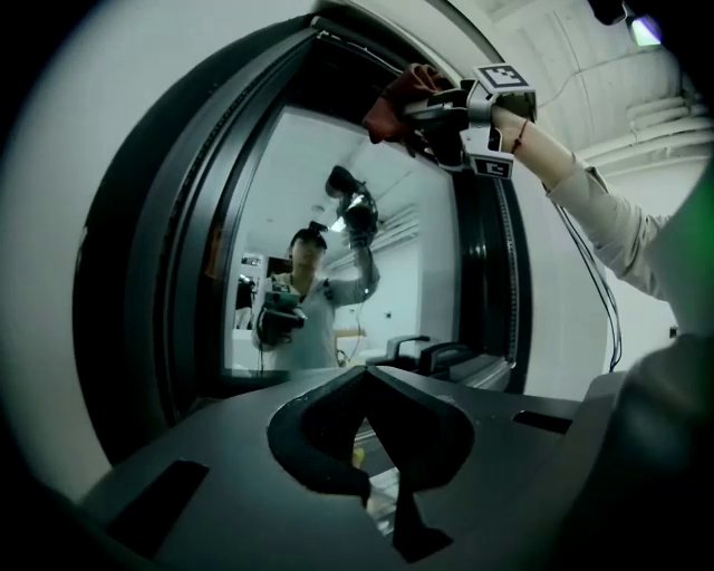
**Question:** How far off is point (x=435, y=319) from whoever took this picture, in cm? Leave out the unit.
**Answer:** 66.1

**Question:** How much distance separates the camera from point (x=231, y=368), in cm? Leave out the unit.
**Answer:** 23.6

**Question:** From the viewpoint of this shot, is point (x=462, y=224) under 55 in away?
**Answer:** Yes.

